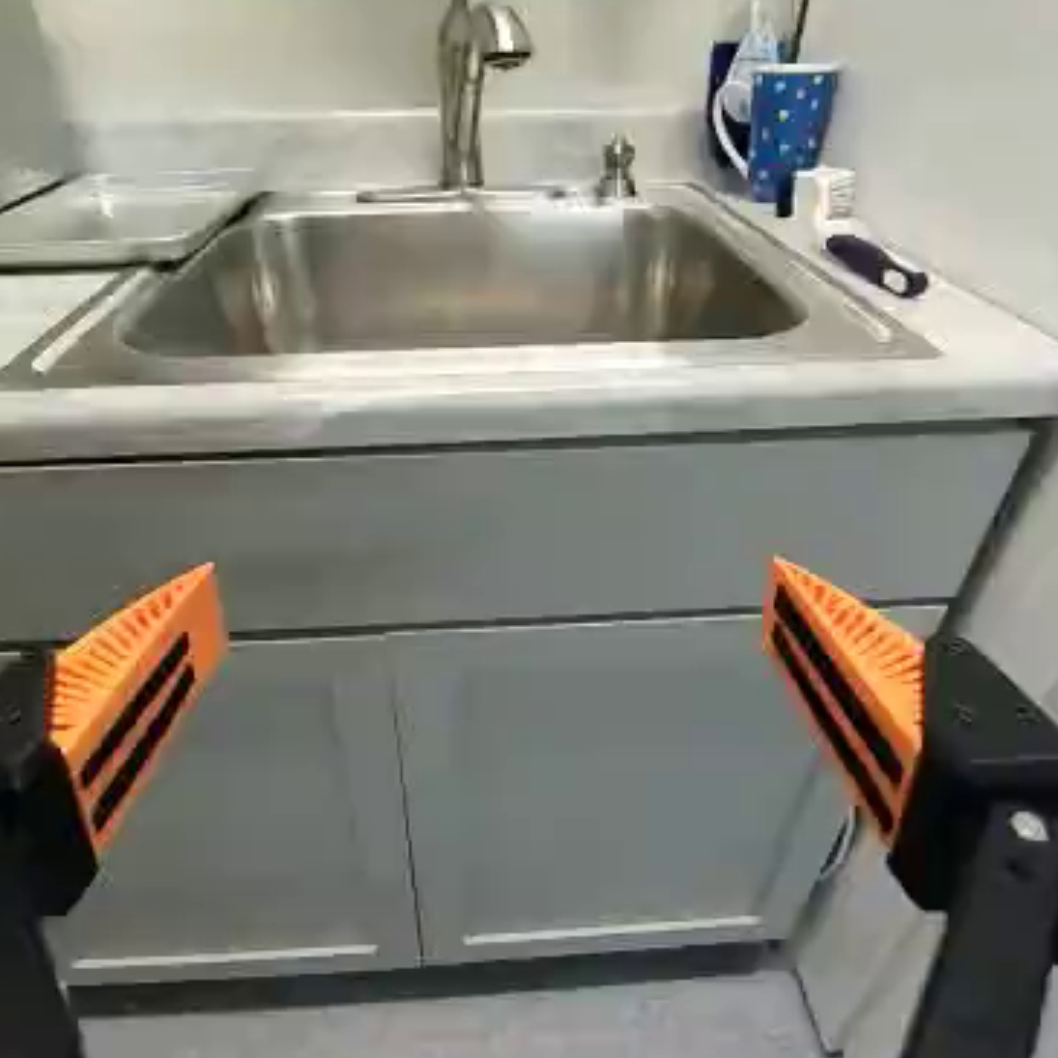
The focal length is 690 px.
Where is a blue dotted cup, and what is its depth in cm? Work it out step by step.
Position in the image: (792, 102)
Edge pixels: (787, 210), (798, 65)
Size in pixels = √((798 − 787)² + (210 − 65)²) = 145 px
True size ≈ 14.3 cm
Depth = focal length × true size / size in pixels = 690 × 14.3 / 145 = 68.0 cm
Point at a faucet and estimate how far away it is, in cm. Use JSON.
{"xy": [497, 24], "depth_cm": 57.5}
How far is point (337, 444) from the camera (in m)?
0.42
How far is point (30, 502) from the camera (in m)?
0.42
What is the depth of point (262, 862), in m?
0.61
